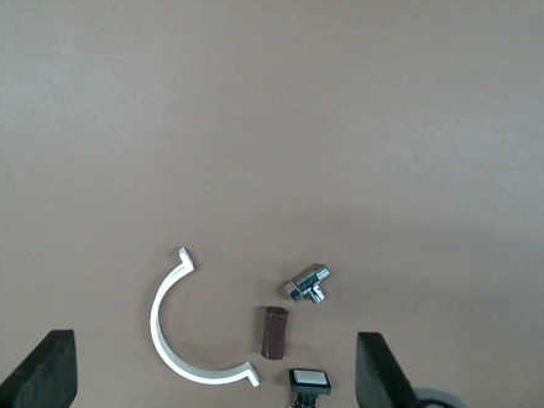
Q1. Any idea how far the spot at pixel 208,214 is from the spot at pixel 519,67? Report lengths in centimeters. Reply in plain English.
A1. They're about 45.6cm apart.

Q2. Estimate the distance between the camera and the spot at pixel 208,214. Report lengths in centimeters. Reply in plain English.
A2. Depth: 61.5cm.

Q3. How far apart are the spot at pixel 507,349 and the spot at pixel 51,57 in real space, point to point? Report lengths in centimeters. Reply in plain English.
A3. Looks like 71.8cm.

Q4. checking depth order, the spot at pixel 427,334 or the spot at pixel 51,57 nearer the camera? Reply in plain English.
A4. The spot at pixel 51,57, I think.

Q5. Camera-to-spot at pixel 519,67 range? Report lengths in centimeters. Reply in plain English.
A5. Estimated at 64.3cm.

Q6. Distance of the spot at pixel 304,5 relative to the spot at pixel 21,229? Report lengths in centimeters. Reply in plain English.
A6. 45.7cm

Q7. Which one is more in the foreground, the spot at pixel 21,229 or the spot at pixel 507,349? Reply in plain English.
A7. The spot at pixel 21,229, I think.

